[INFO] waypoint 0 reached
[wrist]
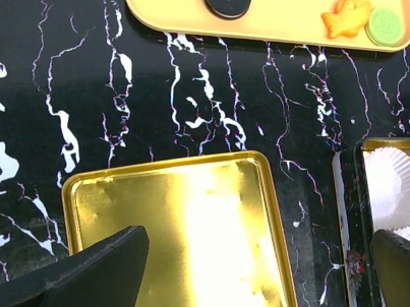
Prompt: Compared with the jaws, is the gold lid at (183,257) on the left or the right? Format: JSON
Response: {"answer": "left"}

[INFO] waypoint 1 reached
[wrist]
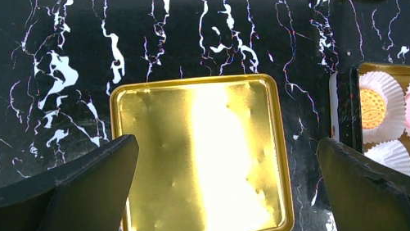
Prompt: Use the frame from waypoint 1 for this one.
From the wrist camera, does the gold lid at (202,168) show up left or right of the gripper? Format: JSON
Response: {"answer": "left"}

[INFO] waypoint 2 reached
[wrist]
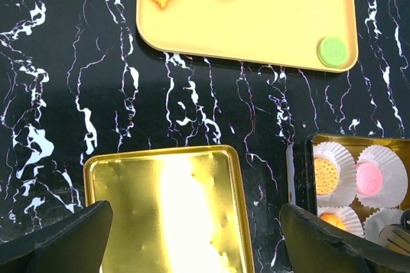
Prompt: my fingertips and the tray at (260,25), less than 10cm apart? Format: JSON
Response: {"answer": false}

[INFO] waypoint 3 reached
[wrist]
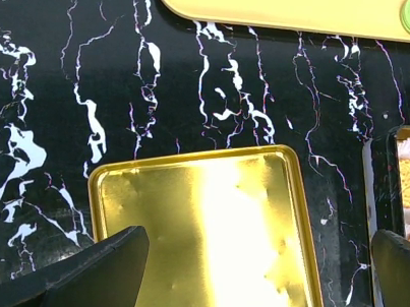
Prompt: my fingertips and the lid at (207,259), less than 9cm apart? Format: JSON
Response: {"answer": false}

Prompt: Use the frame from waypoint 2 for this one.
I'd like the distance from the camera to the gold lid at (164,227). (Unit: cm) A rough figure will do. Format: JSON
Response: {"answer_cm": 34}

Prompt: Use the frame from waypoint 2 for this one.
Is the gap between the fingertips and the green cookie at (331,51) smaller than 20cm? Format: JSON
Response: {"answer": false}

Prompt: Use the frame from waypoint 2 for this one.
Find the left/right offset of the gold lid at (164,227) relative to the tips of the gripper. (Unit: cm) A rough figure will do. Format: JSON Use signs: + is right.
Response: {"right_cm": -4}

